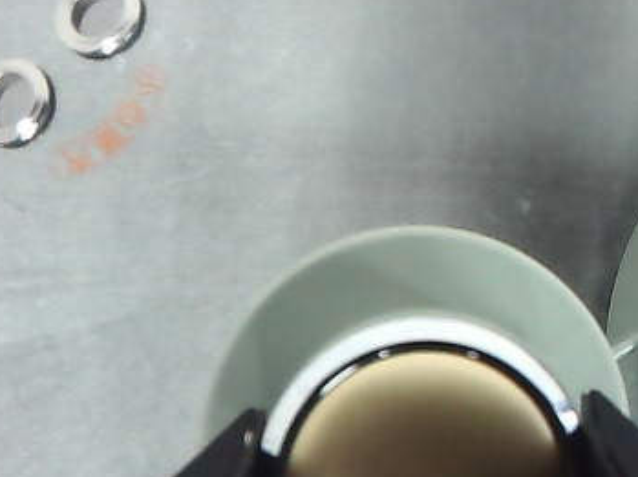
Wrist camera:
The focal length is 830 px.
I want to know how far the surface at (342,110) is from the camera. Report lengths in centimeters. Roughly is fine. 42
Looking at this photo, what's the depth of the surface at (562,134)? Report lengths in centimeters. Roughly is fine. 40
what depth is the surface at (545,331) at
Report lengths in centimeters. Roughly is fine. 11
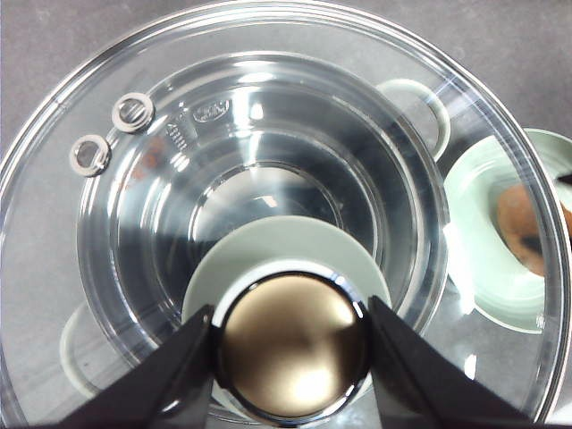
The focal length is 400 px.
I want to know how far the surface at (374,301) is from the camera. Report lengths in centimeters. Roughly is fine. 10
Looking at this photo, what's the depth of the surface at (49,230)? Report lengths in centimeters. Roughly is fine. 39
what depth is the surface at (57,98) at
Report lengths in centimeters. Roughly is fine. 18
